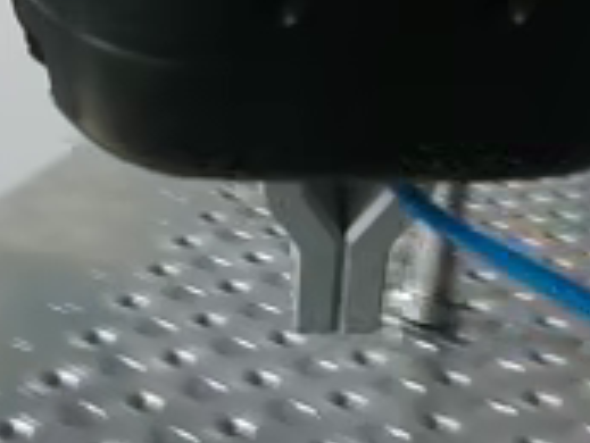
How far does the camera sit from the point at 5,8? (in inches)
approx. 51.6 in
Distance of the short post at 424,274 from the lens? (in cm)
approx. 26.0 cm
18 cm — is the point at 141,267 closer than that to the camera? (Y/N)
N
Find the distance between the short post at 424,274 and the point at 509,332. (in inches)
approx. 1.1 in
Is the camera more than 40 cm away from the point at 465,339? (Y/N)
N
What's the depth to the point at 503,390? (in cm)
approx. 23.8 cm
